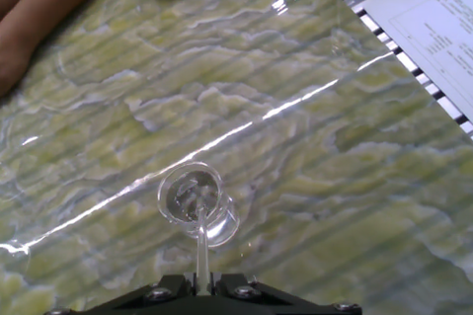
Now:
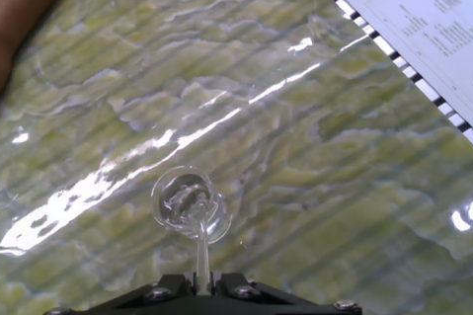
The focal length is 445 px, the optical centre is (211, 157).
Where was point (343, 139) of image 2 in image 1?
[359, 151]
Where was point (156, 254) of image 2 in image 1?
[159, 254]
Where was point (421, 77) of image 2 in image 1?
[443, 95]
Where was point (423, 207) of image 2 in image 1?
[440, 226]
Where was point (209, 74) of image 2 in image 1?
[228, 80]
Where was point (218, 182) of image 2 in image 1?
[228, 186]
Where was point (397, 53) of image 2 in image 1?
[420, 70]
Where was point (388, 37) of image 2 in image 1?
[411, 53]
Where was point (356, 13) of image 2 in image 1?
[380, 29]
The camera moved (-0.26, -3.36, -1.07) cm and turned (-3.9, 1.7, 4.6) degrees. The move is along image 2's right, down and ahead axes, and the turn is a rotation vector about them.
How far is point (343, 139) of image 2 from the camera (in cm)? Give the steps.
Same point in image 1: (359, 151)
Lens distortion: small
With the camera's turn undone = (359, 151) rotated by (3.9, -1.7, -4.6) degrees = (343, 110)
Parallax in y = 110 - 139 = -29 px
Pixels from centre = 110 - 157 = -47 px
Depth = (focal length * move down - pixels from centre * move ahead) / parallax = (445 * (-3.36) - (-47) * (-1.07)) / (-29) = (-1495.2 - 50.29) / (-29) = -1545.49 / (-29) = 53.3 cm
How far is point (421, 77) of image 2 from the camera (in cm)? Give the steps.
Same point in image 1: (443, 95)
Lens distortion: small
With the camera's turn undone = (443, 95) rotated by (3.9, -1.7, -4.6) degrees = (423, 47)
Parallax in y = 47 - 77 = -30 px
Pixels from centre = 47 - 157 = -110 px
Depth = (focal length * move down - pixels from centre * move ahead) / parallax = (445 * (-3.36) - (-110) * (-1.07)) / (-30) = (-1495.2 - 117.7) / (-30) = -1612.9 / (-30) = 53.8 cm
